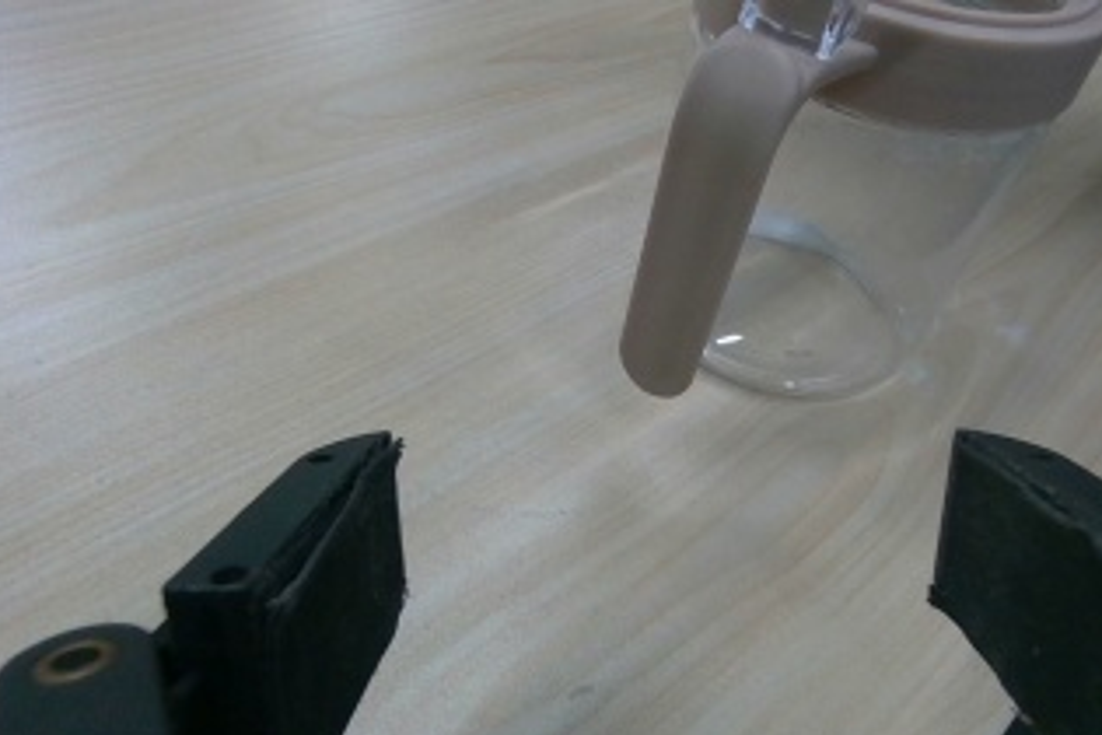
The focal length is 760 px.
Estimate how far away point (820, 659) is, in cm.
15.0
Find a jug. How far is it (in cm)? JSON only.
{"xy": [788, 288], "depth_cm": 17.3}
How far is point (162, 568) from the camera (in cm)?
14.4
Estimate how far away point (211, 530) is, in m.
0.15
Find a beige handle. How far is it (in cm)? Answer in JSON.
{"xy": [753, 78], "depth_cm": 11.7}
